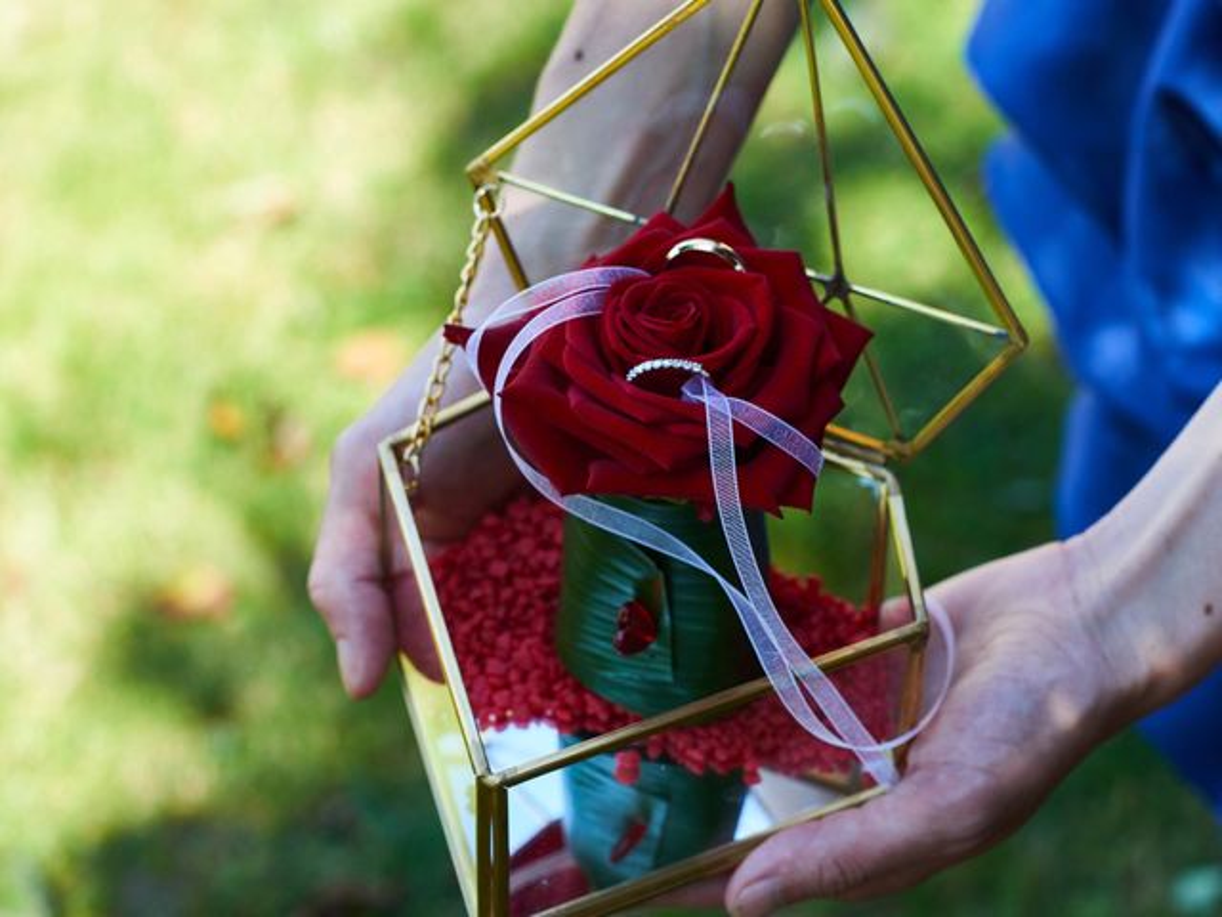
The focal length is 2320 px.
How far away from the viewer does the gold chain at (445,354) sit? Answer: Around 64 centimetres.
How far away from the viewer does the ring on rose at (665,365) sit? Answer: Around 55 centimetres.
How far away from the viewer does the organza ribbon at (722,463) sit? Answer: Around 55 centimetres.
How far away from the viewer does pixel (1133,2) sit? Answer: Around 80 centimetres.
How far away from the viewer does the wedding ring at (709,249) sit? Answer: Around 58 centimetres.
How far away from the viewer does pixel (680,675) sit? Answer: Around 61 centimetres.
